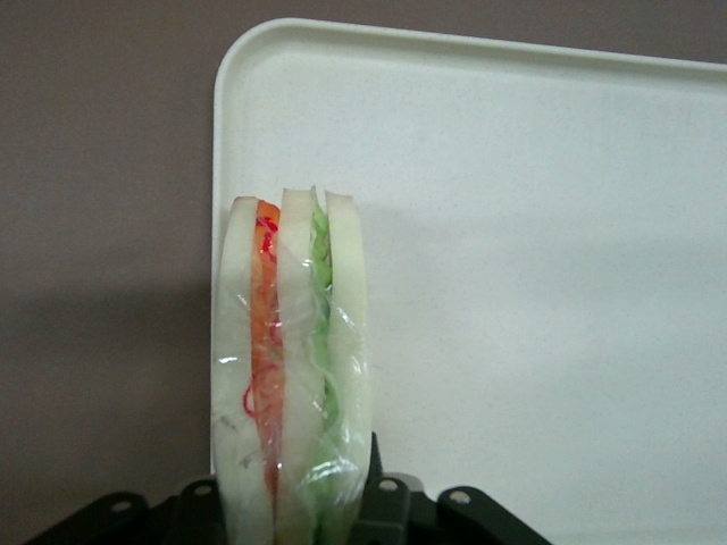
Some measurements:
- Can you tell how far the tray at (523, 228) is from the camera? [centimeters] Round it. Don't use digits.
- Twenty-two centimetres
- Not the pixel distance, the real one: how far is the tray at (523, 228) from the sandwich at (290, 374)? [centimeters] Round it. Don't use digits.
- Fifteen centimetres
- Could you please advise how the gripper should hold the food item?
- Hold it gently with light, even pressure so that it isn't squashed.
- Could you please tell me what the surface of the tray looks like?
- Pale with fine, faint speckles
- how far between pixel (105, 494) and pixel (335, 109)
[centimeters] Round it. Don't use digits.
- Twenty-one centimetres
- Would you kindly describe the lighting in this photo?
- Rather dim, with soft shadows
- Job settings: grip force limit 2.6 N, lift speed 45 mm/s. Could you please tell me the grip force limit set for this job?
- 2.6 N
